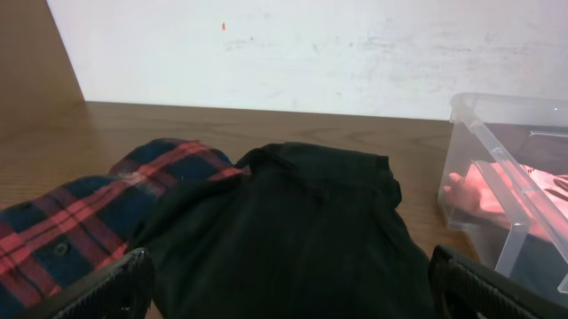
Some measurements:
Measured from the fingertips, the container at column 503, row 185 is 22.6 cm away.
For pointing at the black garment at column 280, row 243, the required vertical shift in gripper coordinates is down.
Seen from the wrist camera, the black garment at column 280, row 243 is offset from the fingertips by 0.4 cm left.
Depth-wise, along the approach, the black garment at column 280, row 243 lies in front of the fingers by 13.0 cm.
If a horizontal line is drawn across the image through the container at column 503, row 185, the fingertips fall below it.
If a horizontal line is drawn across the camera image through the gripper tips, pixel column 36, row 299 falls below it.
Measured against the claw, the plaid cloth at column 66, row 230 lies left.
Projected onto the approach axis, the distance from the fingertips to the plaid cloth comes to 12.9 cm.
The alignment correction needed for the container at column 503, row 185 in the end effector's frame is 17.8 cm right and 4.9 cm down.
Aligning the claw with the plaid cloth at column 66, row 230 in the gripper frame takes 19.5 cm left and 9.6 cm down.
